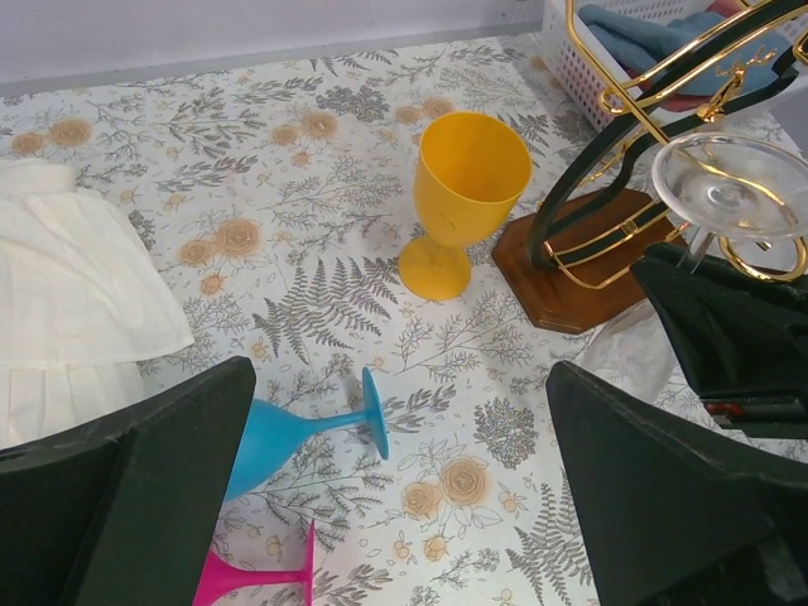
> how far to the yellow goblet from the fingertips
No need to be exact.
Around 29 cm to the yellow goblet.
> What left-right shift would put the TCP in line with the white cloth located at (89, 308)? No need to be exact.
About 26 cm to the left, I think.
> Checking: how far is the white cloth located at (89, 308) from my camera right now? No need to be exact.
It's about 40 cm away.
